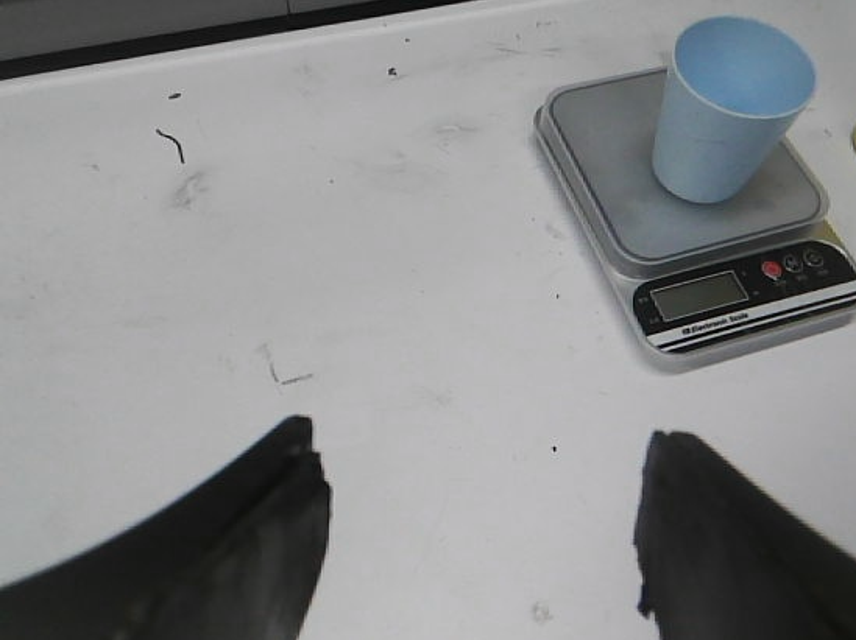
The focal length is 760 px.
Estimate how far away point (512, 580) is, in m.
0.365
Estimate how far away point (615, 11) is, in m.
0.603
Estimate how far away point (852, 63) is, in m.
0.592
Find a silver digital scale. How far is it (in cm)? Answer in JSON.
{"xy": [750, 273], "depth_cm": 44.7}
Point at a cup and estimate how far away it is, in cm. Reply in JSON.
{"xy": [739, 78], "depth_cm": 43.5}
